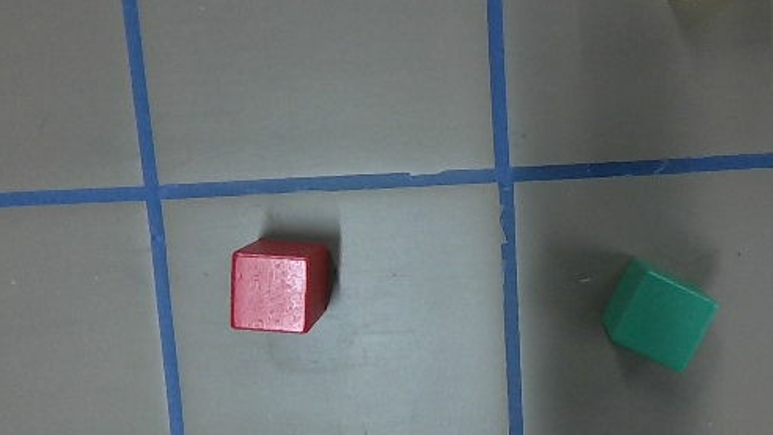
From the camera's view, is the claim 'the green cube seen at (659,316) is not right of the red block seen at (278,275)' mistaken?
yes
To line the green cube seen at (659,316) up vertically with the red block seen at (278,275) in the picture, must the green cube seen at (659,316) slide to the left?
yes
